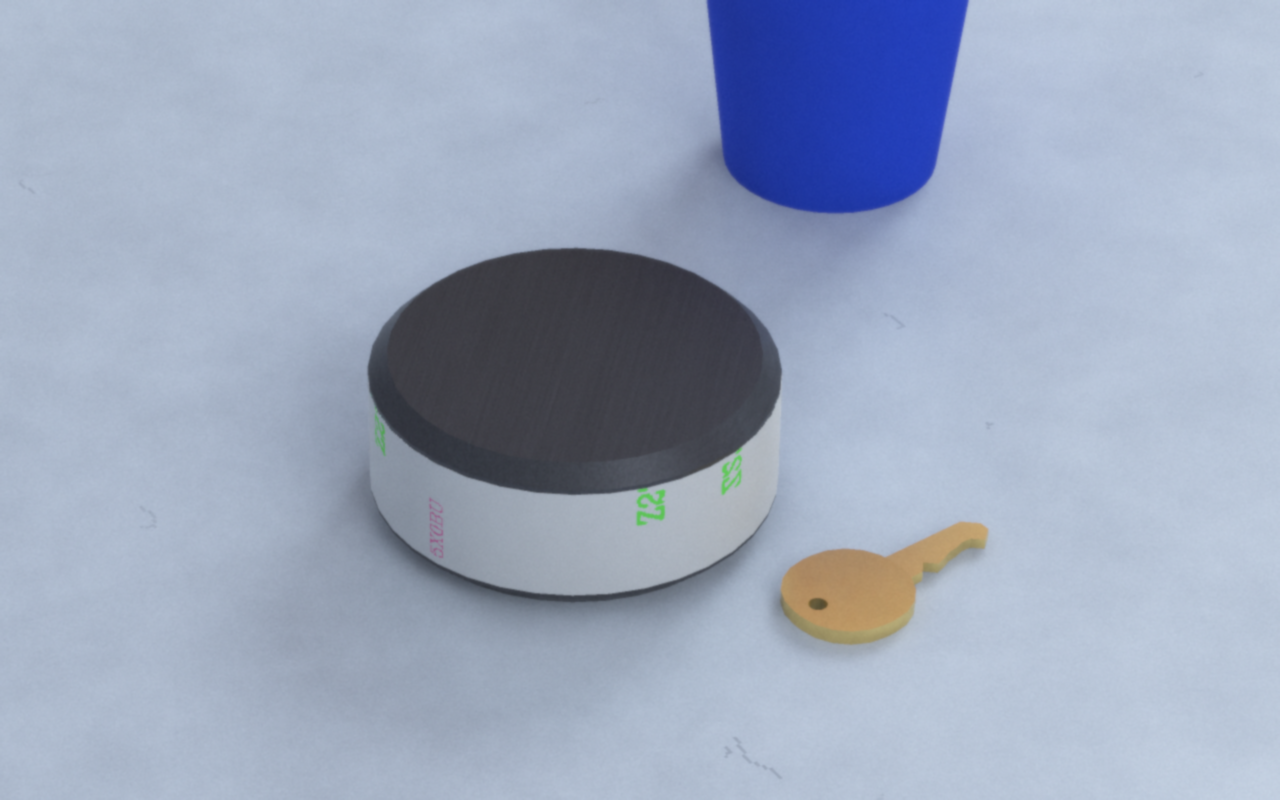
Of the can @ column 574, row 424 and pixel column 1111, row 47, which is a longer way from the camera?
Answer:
Pixel column 1111, row 47 is farther.
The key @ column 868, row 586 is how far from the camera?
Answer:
Around 941 mm.
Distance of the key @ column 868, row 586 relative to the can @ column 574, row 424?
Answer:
About 69 mm.
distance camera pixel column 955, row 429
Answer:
Pixel column 955, row 429 sits about 992 mm away.
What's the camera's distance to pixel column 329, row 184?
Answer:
Close to 1067 mm.
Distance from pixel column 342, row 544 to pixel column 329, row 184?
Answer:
Roughly 137 mm.
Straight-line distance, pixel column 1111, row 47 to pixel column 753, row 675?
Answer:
That's roughly 259 mm.
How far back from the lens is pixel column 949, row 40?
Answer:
Somewhere near 1044 mm.
